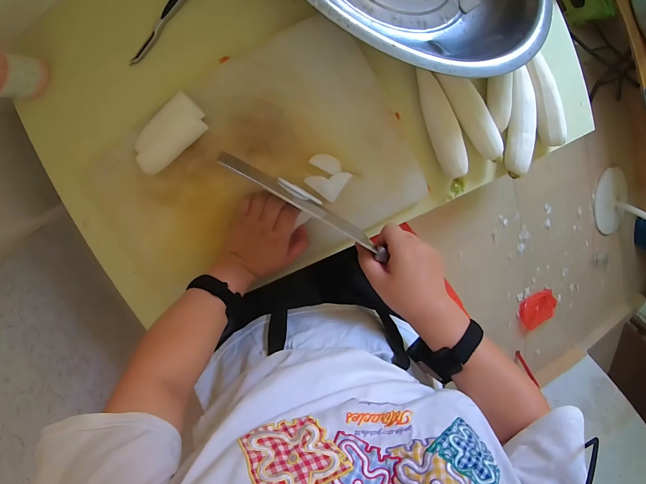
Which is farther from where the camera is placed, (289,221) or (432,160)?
(432,160)

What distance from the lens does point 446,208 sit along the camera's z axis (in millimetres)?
1352

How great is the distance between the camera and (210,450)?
19.8 cm

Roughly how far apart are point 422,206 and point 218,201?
12.01 inches

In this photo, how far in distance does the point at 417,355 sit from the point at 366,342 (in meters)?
0.080

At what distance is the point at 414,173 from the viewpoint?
48.8cm

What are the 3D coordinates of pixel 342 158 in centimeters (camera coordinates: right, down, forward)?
(3.0, -11.6, 46.4)

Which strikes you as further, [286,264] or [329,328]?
[286,264]

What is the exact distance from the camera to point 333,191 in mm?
474

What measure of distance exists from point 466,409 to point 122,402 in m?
0.333

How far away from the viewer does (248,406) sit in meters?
0.239

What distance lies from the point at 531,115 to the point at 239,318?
0.586 metres

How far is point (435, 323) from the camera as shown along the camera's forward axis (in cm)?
36.4

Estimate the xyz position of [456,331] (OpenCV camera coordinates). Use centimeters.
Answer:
(15.4, 9.8, 35.5)

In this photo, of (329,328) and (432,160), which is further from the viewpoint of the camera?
(432,160)

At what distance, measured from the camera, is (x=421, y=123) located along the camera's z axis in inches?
18.32

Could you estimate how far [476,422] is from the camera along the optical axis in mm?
269

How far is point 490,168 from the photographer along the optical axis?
519mm

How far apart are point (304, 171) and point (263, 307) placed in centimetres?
21.0

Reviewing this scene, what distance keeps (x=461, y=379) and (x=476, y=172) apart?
31.3 cm

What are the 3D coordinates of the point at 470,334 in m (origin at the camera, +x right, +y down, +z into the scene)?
(0.174, 0.102, 0.357)
